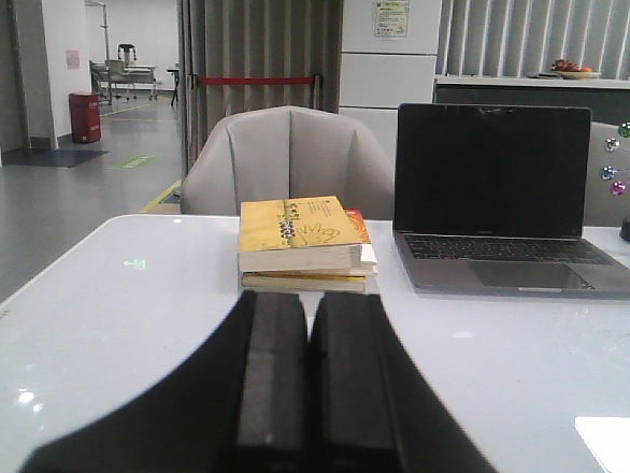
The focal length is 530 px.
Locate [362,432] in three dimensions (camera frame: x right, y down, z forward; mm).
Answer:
(6, 27, 73)

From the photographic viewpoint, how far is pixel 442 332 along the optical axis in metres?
0.572

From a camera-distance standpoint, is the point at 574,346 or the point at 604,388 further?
the point at 574,346

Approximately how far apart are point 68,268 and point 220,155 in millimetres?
538

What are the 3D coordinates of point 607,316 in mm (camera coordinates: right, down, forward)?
(335, 91, 615)

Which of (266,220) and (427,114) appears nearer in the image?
(266,220)

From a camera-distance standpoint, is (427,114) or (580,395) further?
(427,114)

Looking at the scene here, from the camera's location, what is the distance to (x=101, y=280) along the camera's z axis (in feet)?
2.260

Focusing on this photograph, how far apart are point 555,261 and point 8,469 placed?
2.247 feet

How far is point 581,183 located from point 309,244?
499 mm

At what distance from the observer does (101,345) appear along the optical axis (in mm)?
534

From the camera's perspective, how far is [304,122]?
1.287 meters

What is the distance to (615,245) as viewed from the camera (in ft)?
2.842

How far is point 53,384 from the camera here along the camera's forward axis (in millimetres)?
471

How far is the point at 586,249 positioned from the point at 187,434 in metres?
0.852

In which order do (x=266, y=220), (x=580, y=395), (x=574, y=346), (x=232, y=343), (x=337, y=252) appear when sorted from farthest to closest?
(x=266, y=220)
(x=337, y=252)
(x=574, y=346)
(x=580, y=395)
(x=232, y=343)

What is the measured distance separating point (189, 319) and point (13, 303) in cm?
21.6

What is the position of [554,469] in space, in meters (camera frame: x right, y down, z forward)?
(0.170, 0.165, 0.388)

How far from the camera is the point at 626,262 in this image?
0.787 metres

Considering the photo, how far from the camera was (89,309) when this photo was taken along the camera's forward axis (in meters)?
0.610

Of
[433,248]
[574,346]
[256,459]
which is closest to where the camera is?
[256,459]

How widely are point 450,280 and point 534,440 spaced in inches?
11.32

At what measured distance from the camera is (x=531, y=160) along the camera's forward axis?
0.849 meters
